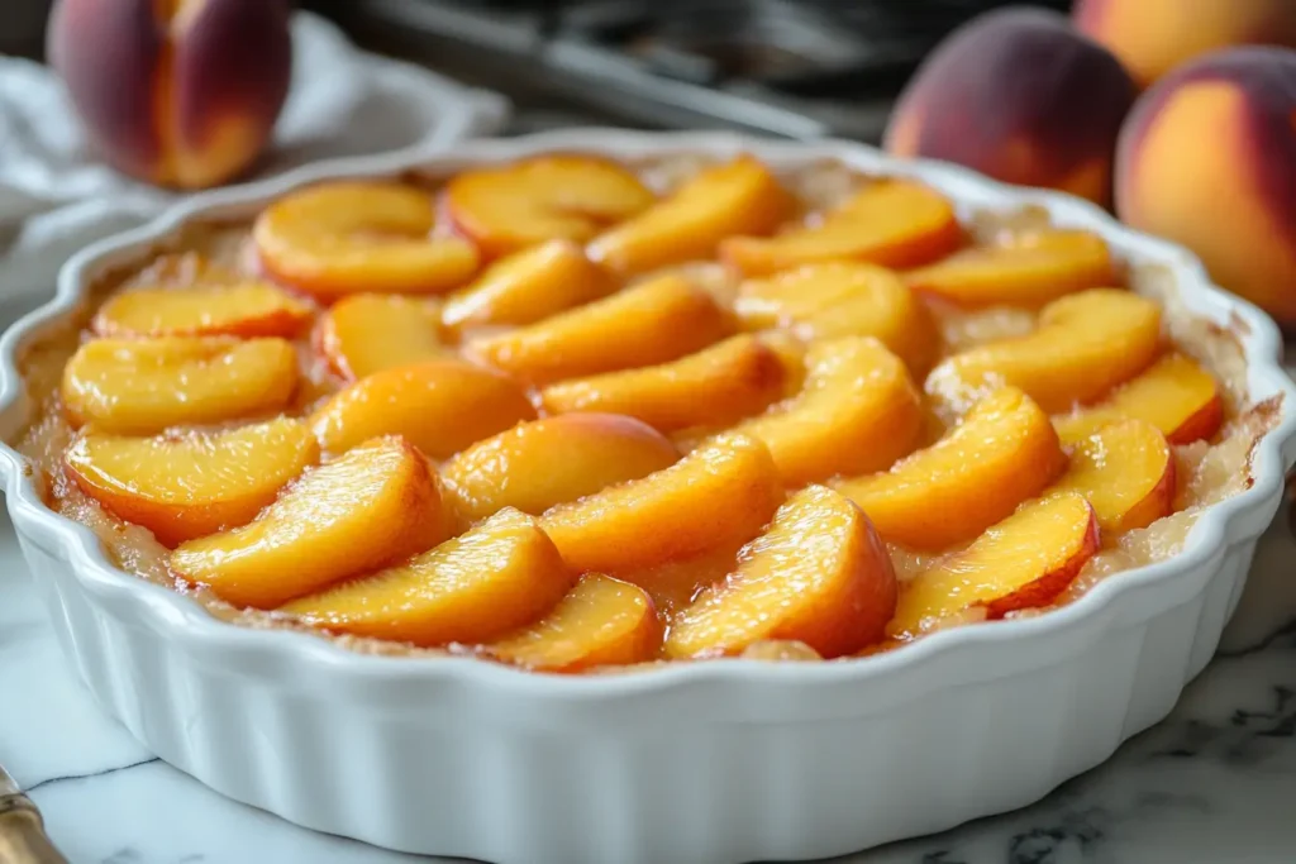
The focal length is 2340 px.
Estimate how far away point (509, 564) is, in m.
0.471
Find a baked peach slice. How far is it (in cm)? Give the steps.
Location: (451, 590)
Edge pixels: (282, 610), (562, 563)
Apparent size = √((562 − 282)² + (610 − 563)²) = 284 px
Physical size ≈ 5.7 cm
Distance = focal length × physical size / apparent size = 2340 × 5.7 / 284 = 47.0 cm
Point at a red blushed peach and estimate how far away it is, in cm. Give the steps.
Location: (1018, 103)
Edge pixels: (901, 95), (1127, 110)
Apparent size = √((1127 − 901)² + (110 − 95)²) = 226 px
Physical size ≈ 6.8 cm
Distance = focal length × physical size / apparent size = 2340 × 6.8 / 226 = 70.4 cm
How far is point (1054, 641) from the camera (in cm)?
45.8
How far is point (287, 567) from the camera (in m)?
0.478
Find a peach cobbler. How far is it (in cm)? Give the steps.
Location: (634, 418)
Edge pixels: (36, 418), (1270, 409)
Apparent size = √((1270 − 36)² + (418 − 409)²) = 1234 px
Physical size ≈ 28.7 cm
Distance = focal length × physical size / apparent size = 2340 × 28.7 / 1234 = 54.4 cm
